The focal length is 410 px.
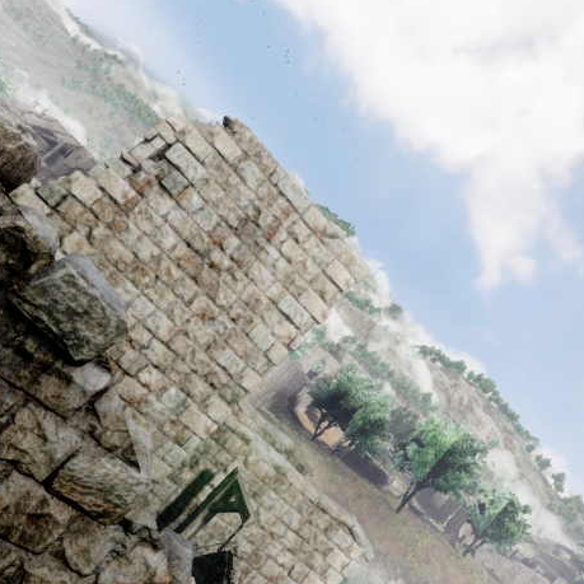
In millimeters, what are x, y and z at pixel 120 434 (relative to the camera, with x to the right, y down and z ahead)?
(-1389, 1177, 3423)

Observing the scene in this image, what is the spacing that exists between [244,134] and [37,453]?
22.2 ft

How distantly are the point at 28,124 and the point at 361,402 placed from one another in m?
54.5

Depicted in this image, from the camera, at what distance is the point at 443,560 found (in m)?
39.8

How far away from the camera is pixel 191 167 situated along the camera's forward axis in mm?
8079

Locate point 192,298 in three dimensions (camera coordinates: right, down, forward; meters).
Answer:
(-1.92, 0.15, 8.24)

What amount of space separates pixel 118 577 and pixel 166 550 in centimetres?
51

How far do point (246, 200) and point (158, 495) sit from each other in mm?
6821

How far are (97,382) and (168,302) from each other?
4.94 m

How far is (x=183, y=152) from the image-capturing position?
803 cm

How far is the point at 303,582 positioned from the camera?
1012cm

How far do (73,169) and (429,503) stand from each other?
7764 cm

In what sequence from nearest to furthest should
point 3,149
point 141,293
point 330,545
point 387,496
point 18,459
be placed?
point 3,149
point 18,459
point 141,293
point 330,545
point 387,496

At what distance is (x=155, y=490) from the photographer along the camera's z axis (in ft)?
30.4

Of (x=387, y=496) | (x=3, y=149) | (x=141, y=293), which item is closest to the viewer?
(x=3, y=149)

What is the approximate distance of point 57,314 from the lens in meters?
3.07

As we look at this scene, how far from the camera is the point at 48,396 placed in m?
3.21

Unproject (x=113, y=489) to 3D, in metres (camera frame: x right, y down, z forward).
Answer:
(-1.45, 1.63, 3.41)

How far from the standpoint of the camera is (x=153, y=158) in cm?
1201

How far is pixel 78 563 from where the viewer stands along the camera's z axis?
346 cm

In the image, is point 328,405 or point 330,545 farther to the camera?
point 328,405

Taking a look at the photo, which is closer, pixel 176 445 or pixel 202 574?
pixel 176 445

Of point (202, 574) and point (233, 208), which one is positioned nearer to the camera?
point (233, 208)
